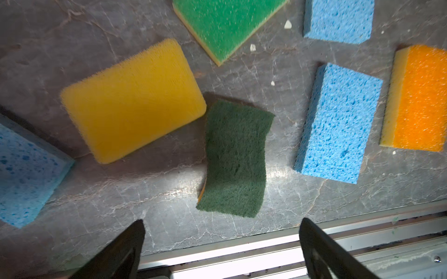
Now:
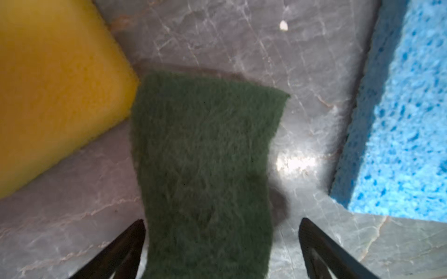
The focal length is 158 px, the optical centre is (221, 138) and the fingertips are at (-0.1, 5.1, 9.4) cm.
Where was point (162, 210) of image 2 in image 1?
[216, 164]
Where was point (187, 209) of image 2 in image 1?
[227, 165]
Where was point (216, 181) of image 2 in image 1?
[242, 151]
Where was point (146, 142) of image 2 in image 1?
[212, 131]
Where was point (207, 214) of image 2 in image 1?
[236, 168]
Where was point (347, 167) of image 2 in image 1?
[301, 153]
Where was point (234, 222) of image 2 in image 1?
[248, 173]
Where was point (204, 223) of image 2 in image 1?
[234, 173]
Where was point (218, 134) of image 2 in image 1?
[244, 130]
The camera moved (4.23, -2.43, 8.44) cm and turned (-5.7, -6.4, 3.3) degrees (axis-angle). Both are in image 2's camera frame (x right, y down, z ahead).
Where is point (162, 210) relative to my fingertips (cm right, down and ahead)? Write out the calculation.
Match in image 1: (216, 164)
Lens distortion: small
Without the rotation = (216, 164) rotated by (5.7, 6.4, -3.3) degrees = (235, 148)
Parallax in x = 235 - 162 = 73 px
Pixels from centre = 235 - 221 = 14 px
Depth = (focal length × move right - pixels from centre × move ahead) / parallax = (158 × 4.23 - 14 × 8.44) / 73 = (668.34 - 118.16) / 73 = 550.18 / 73 = 7.5 cm
Right of the camera ≈ -2.8 cm
Down from the camera ≈ 3.2 cm
Offset = (right, down, depth) - fingertips = (-2.8, 3.2, 7.5) - (-0.1, 5.1, 9.4) = (-2.7, -1.9, -1.9) cm
Between the fingers? no
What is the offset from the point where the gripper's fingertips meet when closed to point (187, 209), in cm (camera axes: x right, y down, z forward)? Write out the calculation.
Match in image 1: (227, 165)
Lens distortion: small
Without the rotation = (227, 165) rotated by (5.7, 6.4, -3.3) degrees = (246, 148)
Parallax in y = 148 - 209 = -61 px
Pixels from centre = 148 - 138 = 10 px
Depth = (focal length × move down - pixels from centre × move ahead) / parallax = (158 × (-2.43) - 10 × 8.44) / (-61) = (-383.94 - 84.4) / (-61) = -468.34 / (-61) = 7.7 cm
Right of the camera ≈ -1.6 cm
Down from the camera ≈ 3.2 cm
Offset = (right, down, depth) - fingertips = (-1.6, 3.2, 7.7) - (-0.1, 5.1, 9.4) = (-1.5, -1.9, -1.7) cm
Between the fingers? no
